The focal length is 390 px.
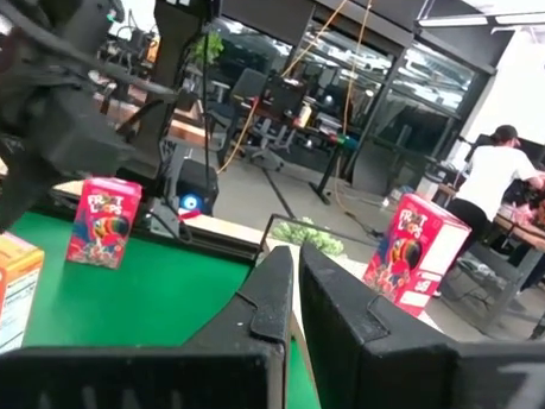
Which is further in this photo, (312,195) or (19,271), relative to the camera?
(312,195)

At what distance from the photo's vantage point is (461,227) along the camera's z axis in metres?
0.416

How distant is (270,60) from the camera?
172.80 inches

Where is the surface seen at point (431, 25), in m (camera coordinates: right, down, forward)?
(1.860, -2.091, 4.509)

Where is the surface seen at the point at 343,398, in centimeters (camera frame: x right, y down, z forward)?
(1.3, 3.6, 7.1)

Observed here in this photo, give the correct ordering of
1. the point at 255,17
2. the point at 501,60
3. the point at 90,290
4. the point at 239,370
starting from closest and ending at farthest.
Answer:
the point at 239,370 → the point at 90,290 → the point at 255,17 → the point at 501,60

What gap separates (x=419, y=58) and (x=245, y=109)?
7.272ft

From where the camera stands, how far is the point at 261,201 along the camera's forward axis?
3.708 meters

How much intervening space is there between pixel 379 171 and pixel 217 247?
15.116 ft

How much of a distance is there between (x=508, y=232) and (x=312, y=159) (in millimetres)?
2465

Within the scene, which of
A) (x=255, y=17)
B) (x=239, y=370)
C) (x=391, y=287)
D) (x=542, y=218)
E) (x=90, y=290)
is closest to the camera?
(x=239, y=370)

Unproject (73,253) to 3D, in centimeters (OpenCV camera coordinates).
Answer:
(-27.7, 6.8, 53.1)

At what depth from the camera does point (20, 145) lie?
1.056ft

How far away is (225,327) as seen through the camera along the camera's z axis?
0.064 metres

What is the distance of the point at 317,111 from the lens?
4688mm

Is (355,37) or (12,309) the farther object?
(355,37)

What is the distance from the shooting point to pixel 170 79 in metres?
0.552

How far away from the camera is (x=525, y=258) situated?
2868 mm

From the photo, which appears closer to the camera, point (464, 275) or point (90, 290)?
point (90, 290)

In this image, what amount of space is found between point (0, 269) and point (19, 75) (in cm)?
15.3

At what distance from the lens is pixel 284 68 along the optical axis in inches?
174.88

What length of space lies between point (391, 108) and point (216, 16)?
15.320 ft

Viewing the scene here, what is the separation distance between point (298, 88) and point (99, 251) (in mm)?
4156
